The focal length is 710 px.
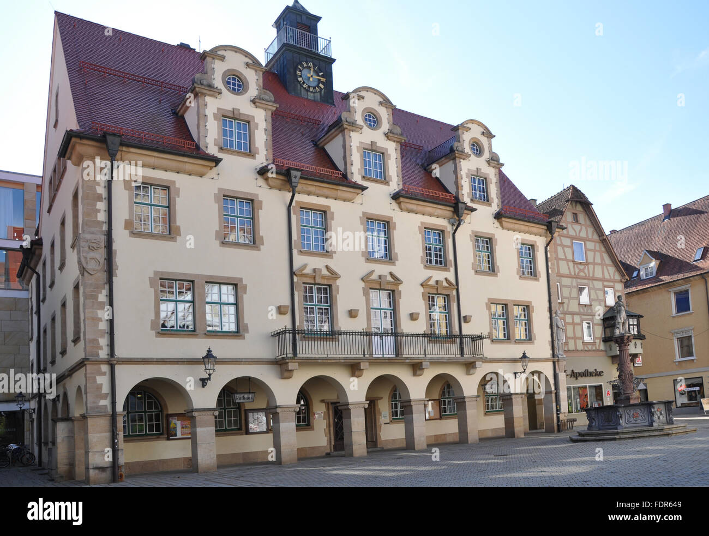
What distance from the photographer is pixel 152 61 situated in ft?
86.7

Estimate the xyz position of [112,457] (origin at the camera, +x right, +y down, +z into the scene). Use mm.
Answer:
(-6534, 5115, 19156)

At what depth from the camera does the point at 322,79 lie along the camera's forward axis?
31.8 meters

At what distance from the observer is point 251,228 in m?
23.6

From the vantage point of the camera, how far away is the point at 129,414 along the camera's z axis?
22500 mm

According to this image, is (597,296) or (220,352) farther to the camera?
(597,296)

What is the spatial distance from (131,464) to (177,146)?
9.97 metres

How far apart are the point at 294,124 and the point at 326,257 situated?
614 cm

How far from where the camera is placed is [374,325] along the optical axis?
26.0 m

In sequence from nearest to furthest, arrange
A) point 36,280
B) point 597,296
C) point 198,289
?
point 198,289
point 36,280
point 597,296

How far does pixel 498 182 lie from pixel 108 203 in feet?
57.1

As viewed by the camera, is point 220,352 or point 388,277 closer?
point 220,352

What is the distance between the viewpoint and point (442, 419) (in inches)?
1203

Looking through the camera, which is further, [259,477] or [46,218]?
[46,218]

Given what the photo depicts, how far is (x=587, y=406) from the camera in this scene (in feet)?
123

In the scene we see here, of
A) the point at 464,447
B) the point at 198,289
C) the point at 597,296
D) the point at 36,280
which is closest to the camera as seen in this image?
the point at 198,289

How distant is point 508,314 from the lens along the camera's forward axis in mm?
30328

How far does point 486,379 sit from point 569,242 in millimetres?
11539

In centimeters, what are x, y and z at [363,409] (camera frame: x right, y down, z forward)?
(31, 492, 2466)

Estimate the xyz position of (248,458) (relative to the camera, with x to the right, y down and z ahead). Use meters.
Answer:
(-3.60, 6.49, 24.22)

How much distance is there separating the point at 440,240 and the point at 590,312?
1399cm

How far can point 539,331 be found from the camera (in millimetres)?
31344

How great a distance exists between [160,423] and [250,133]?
33.0 ft
